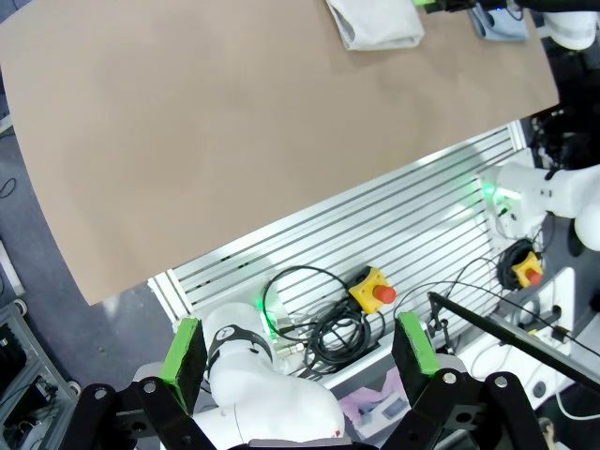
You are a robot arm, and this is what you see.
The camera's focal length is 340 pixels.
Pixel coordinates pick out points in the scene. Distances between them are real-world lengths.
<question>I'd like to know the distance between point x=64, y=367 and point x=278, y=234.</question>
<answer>about 1.486 m</answer>
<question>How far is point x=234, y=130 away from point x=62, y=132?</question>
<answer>about 0.305 m</answer>
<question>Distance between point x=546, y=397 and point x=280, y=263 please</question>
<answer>about 1.241 m</answer>
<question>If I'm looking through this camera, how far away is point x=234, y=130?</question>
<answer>about 0.531 m</answer>
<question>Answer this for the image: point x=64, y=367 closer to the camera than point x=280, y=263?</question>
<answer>no</answer>
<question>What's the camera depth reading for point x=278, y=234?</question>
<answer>about 0.720 m</answer>
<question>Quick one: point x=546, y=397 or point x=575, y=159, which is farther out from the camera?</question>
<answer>point x=575, y=159</answer>
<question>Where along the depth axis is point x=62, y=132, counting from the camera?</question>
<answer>about 0.464 m</answer>
